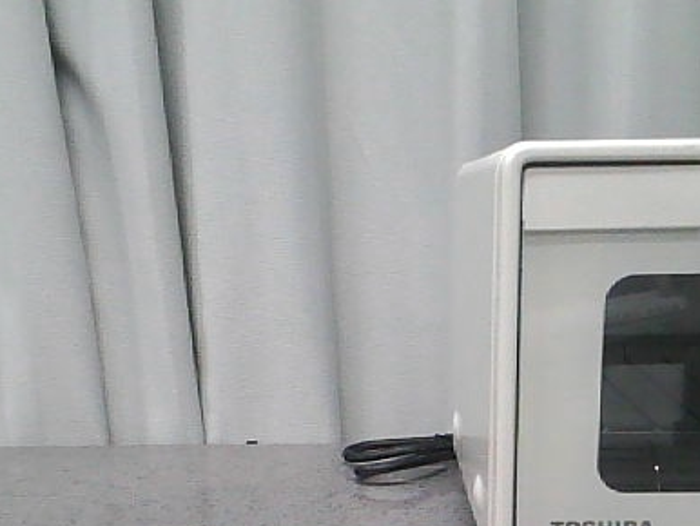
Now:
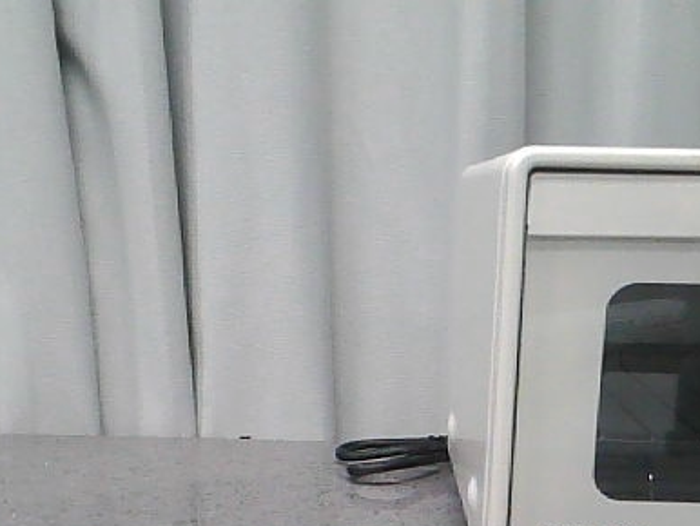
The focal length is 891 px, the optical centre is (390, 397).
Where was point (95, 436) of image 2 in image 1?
[103, 446]
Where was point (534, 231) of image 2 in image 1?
[529, 226]
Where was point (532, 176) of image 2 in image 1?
[525, 172]
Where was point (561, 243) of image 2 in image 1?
[557, 238]
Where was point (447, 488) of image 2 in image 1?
[454, 487]
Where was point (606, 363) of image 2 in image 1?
[608, 356]
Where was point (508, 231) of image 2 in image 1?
[504, 226]
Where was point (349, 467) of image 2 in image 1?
[356, 468]
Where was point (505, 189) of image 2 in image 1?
[499, 185]
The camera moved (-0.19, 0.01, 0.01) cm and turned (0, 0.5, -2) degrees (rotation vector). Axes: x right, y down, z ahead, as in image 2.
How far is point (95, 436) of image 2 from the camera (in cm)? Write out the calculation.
Same point in image 1: (103, 446)
Lens distortion: small
Without the rotation = (103, 446) rotated by (0, -0.5, 2) degrees = (93, 436)
Shift in x = 93 − 95 = -2 px, too small to triangulate
Depth ≈ 67.8 cm
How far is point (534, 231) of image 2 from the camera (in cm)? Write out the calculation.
Same point in image 1: (529, 226)
Lens distortion: small
Without the rotation = (529, 226) rotated by (0, -0.5, 2) degrees = (527, 231)
Shift in x = 527 − 534 = -7 px, too small to triangulate
Depth ≈ 32.5 cm
